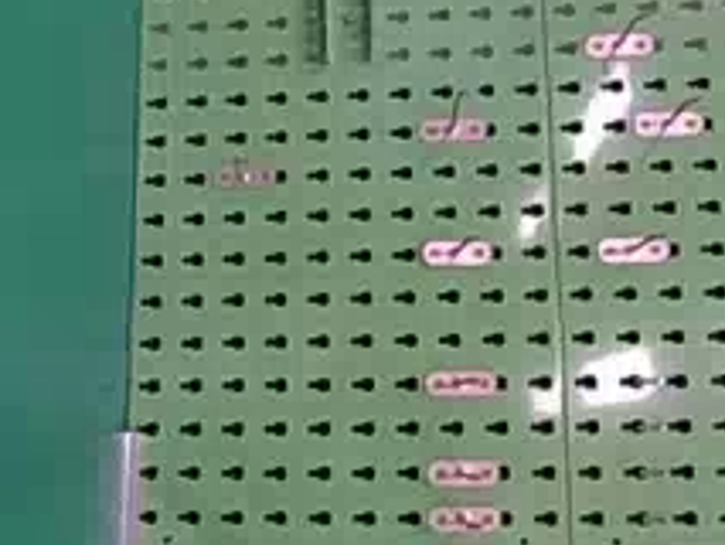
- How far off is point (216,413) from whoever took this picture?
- 0.829 m.
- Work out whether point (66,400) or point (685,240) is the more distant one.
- Point (685,240).
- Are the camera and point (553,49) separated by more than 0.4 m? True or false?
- True.
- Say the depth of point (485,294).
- 0.857 m.
